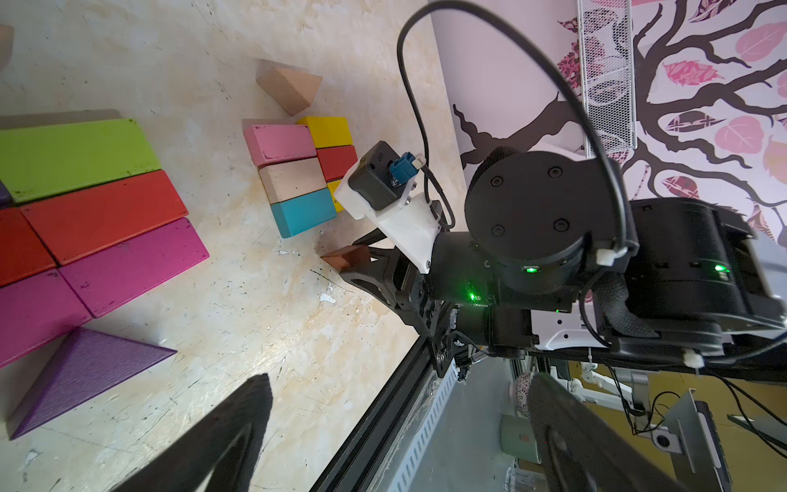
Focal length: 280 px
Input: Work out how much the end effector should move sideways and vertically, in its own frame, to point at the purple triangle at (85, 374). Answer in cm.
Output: Left: 14.3 centimetres, down: 2.2 centimetres
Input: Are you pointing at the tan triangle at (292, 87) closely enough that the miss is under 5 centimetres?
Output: No
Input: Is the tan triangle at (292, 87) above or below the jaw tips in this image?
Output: Above
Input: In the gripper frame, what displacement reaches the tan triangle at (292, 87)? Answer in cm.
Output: Left: 9.2 centimetres, up: 8.9 centimetres, forward: 21.2 centimetres
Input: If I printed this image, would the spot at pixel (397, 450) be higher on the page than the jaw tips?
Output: No
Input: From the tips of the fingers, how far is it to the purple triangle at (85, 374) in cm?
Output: 14.6 centimetres
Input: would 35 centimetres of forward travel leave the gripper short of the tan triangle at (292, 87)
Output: No
